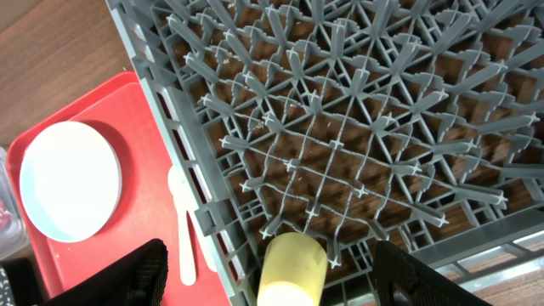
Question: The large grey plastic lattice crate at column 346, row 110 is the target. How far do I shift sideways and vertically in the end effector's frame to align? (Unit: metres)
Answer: Right: 0.097 metres, down: 0.026 metres

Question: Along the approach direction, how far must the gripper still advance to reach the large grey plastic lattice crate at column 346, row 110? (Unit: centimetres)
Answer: Approximately 27.3 centimetres

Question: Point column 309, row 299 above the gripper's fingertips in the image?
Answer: No

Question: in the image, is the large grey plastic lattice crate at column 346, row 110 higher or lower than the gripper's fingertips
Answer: Higher

